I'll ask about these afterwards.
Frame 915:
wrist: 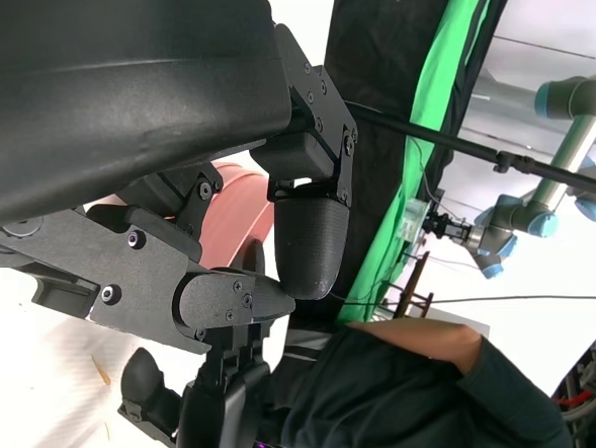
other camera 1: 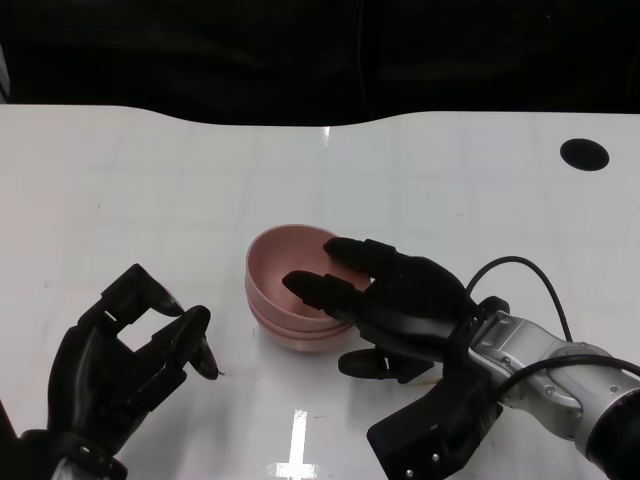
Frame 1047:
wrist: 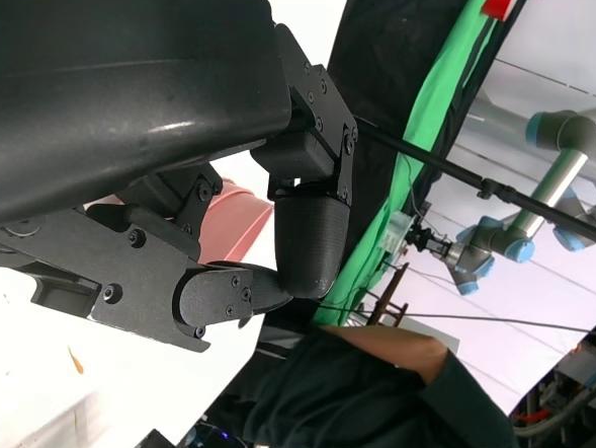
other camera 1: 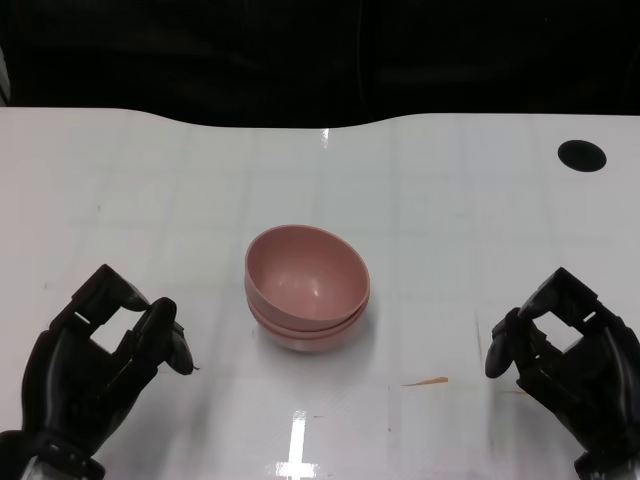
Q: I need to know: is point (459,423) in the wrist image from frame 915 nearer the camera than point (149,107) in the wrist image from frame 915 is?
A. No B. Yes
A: A
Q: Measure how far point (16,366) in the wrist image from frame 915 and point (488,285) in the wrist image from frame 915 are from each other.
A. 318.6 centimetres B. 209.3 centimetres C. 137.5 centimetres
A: B
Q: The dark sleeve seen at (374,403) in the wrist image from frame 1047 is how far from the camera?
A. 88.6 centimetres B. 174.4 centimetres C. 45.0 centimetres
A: A
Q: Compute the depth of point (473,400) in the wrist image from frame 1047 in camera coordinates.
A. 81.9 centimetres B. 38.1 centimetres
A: A
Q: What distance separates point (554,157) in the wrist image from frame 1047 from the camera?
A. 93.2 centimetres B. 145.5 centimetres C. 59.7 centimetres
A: B
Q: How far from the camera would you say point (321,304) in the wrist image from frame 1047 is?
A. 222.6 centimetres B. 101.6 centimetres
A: B
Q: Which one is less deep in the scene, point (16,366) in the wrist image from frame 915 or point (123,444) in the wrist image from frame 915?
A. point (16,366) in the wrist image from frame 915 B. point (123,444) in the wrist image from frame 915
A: A
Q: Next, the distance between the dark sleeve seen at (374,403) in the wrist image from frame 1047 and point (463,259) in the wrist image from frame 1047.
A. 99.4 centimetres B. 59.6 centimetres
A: B
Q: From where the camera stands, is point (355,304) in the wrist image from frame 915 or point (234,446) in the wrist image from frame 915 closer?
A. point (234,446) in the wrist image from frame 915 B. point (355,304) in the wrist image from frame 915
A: A
